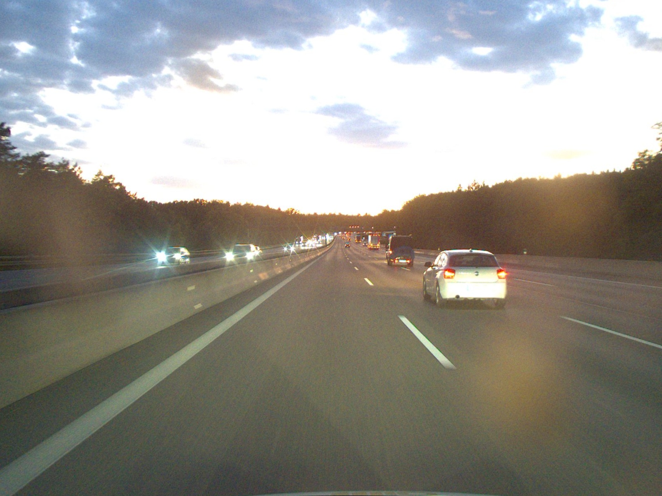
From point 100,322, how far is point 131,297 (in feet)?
4.76

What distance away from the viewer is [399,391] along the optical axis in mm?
6954

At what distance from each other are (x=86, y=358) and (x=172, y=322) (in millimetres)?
4195

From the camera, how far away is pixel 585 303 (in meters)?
17.1

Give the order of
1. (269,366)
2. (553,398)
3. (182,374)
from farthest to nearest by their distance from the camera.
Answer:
(269,366) > (182,374) > (553,398)

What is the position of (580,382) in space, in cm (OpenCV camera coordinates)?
(276, 142, 733)

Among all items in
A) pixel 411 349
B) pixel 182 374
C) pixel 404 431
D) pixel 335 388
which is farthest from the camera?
pixel 411 349

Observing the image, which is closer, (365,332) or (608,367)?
(608,367)

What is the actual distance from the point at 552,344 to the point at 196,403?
5966 mm

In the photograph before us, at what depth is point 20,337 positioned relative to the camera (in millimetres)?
6974

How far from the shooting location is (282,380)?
7415mm

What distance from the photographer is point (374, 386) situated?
23.5 ft

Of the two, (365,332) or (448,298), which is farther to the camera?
(448,298)

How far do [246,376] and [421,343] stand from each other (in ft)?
11.4

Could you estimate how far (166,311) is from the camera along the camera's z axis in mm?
12660

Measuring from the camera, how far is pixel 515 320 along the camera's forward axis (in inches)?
530

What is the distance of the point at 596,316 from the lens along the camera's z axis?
1407 centimetres

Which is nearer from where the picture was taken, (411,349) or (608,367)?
(608,367)

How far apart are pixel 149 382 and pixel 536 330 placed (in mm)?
7199

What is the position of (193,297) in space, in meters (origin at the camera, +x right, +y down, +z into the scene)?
(-3.11, 1.06, 15.18)

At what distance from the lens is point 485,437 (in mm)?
5272

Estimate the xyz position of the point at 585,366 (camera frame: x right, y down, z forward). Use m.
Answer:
(3.18, 1.42, 8.27)

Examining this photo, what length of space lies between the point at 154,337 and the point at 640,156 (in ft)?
216
